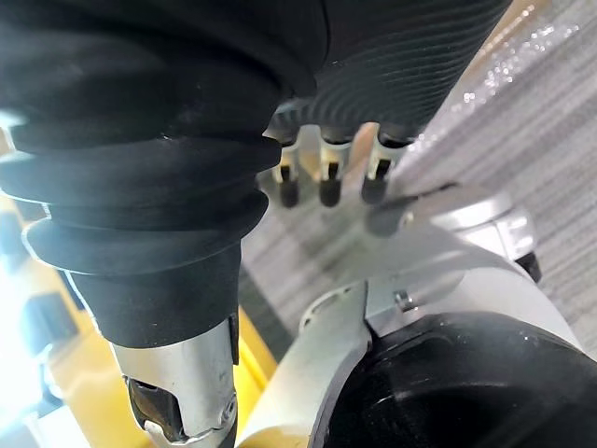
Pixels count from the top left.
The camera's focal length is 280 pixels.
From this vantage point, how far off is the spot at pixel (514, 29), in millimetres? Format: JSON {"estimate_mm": 466}
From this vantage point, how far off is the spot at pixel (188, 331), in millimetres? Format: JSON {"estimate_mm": 75}
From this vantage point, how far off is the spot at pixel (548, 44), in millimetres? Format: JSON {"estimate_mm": 458}
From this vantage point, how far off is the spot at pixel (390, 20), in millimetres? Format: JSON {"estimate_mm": 62}
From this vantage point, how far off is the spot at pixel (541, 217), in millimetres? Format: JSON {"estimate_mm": 482}
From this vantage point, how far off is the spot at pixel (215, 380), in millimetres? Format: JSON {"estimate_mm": 85}
